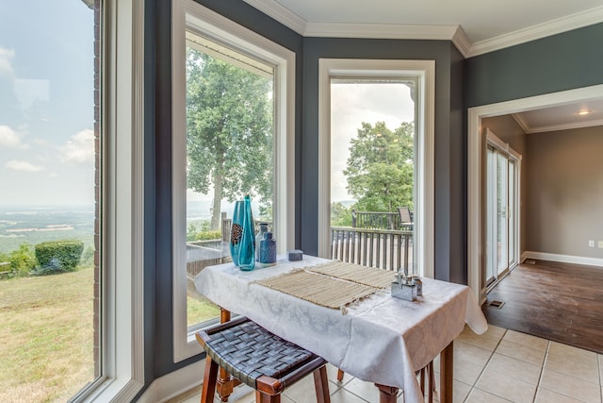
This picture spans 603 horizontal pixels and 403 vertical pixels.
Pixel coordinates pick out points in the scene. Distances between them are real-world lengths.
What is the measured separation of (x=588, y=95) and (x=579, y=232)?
4.21 metres

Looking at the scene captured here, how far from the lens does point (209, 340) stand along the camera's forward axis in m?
1.32

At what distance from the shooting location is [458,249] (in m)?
2.75

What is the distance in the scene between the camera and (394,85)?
8.66ft

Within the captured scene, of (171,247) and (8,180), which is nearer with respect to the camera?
(8,180)

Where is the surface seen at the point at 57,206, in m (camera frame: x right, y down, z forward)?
(-1.01, 0.02, 1.23)

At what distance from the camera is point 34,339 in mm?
1130

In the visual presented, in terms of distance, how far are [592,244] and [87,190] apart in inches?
279

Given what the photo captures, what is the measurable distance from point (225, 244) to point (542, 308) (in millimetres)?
3408

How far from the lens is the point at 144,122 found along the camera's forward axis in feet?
4.99

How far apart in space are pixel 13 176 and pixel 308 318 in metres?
1.18

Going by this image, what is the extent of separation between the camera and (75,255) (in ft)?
4.32

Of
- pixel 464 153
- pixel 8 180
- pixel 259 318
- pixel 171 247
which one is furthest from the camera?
pixel 464 153

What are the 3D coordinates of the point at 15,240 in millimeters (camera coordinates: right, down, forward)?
(-1003, 135, 1044)

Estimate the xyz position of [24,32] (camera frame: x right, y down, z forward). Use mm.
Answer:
(-985, -601, 1061)

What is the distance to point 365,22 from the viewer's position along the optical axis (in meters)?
2.41

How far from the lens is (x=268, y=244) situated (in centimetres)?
172

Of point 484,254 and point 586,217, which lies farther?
point 586,217

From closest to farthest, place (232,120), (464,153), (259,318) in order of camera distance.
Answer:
(259,318)
(232,120)
(464,153)

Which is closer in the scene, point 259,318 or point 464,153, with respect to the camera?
point 259,318

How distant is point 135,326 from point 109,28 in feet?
4.85

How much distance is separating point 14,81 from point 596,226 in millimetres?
7306

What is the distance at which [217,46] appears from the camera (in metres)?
2.03
